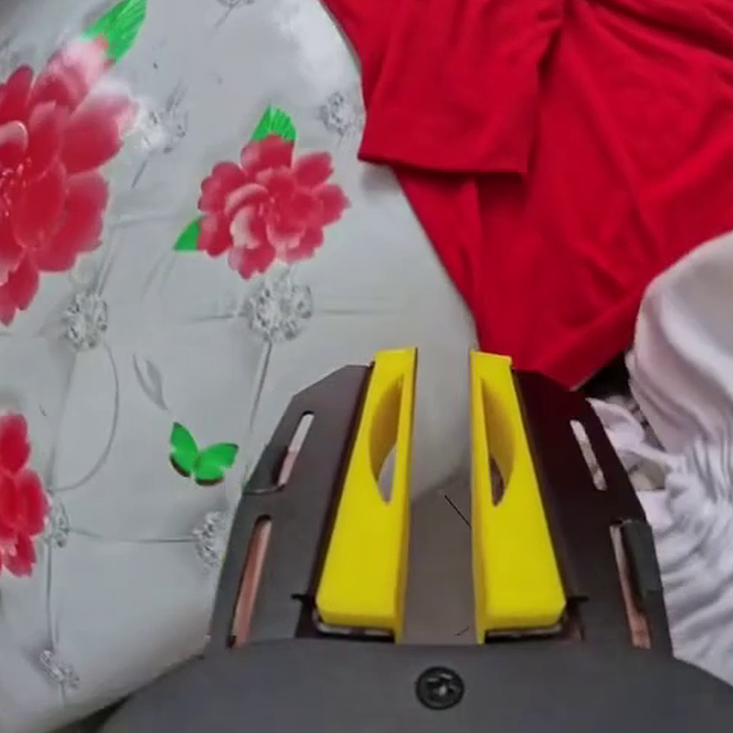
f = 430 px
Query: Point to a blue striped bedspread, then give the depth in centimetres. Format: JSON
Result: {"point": null, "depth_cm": null}
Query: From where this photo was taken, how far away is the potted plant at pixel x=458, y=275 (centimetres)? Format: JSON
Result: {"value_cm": null}
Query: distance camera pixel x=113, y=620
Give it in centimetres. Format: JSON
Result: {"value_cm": 21.4}
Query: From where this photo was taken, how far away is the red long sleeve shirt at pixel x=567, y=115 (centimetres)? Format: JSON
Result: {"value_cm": 20.0}
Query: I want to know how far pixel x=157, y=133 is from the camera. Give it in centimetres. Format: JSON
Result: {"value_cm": 22.0}
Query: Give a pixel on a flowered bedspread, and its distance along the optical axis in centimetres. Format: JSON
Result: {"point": [95, 252], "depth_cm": 22.1}
